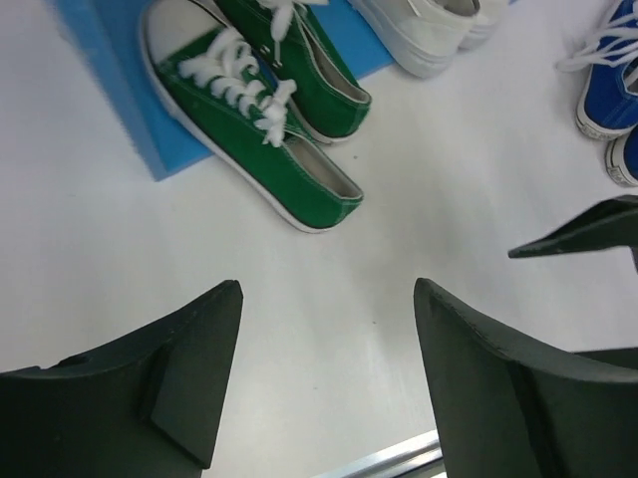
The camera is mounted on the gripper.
In a horizontally flipped copy of this photo, which side of the green canvas sneaker seen at (x=202, y=67) would the white shoe seen at (x=424, y=32) be on: left or right? left
If this camera image were flipped horizontally once, which side of the green canvas sneaker seen at (x=202, y=67) would the white shoe seen at (x=424, y=32) be on: right or left? left
